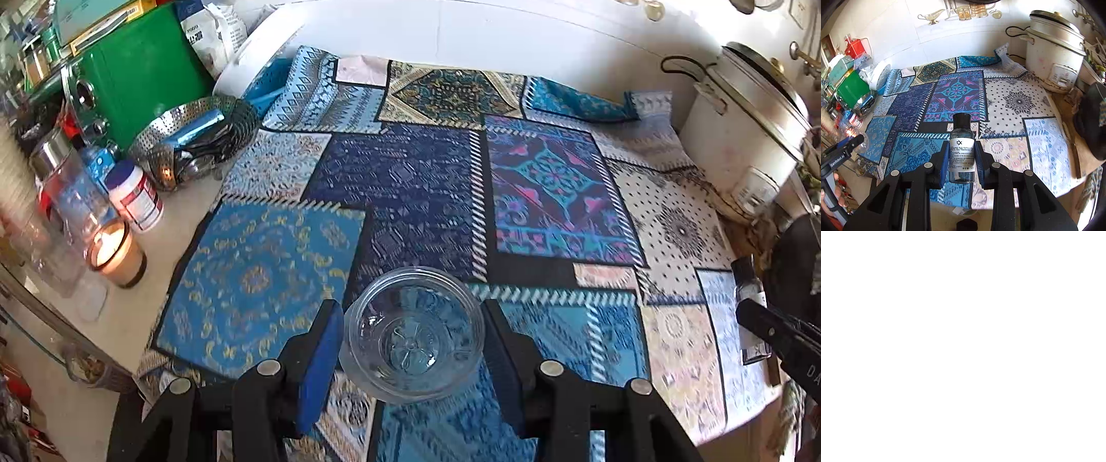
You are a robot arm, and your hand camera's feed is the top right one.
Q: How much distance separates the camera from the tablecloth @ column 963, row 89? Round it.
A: 39 cm
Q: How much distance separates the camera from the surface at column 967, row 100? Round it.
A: 35 cm
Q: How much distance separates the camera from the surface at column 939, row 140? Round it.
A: 28 cm
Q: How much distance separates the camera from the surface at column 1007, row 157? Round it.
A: 22 cm
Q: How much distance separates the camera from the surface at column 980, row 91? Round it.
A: 36 cm
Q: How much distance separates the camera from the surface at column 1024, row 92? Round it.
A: 32 cm
